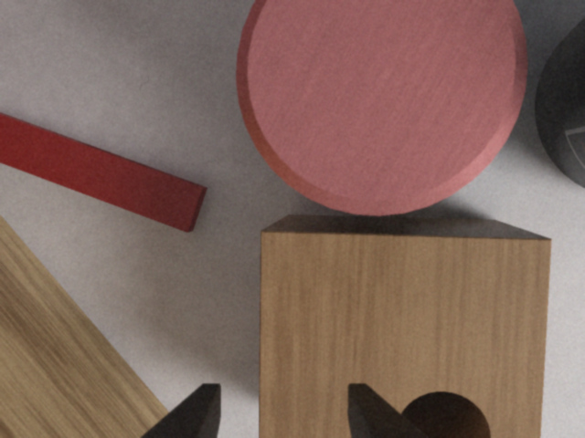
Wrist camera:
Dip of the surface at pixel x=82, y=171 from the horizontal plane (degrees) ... 0
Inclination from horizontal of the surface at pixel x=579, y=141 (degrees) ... 87
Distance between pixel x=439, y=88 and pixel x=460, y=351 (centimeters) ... 8.8
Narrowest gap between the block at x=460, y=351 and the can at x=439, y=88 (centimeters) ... 0.8
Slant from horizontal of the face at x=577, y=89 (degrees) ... 87
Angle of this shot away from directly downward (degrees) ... 9
